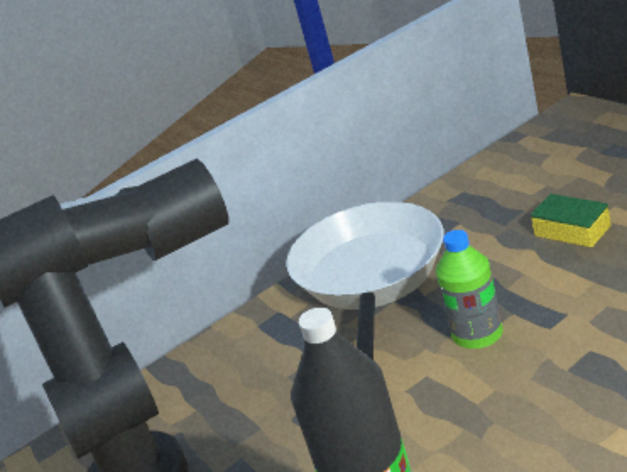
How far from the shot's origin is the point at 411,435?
3.753 ft

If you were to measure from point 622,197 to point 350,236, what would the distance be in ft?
1.37

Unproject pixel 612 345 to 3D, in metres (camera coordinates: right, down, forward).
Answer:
(0.363, 0.132, 1.183)

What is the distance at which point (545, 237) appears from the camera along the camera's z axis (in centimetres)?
140.3

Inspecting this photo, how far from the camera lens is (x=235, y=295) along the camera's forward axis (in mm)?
1596

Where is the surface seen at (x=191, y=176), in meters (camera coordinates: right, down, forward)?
(-0.149, -0.073, 1.159)

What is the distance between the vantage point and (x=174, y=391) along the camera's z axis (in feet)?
4.36

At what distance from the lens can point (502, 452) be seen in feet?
3.56

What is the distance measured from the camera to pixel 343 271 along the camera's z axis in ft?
4.79

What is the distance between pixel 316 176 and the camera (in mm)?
1623

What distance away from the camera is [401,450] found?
35.94 inches

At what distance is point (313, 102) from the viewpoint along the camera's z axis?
1572 mm

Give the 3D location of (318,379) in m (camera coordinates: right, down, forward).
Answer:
(0.004, 0.126, 0.852)

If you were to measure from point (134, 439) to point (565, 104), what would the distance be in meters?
1.03
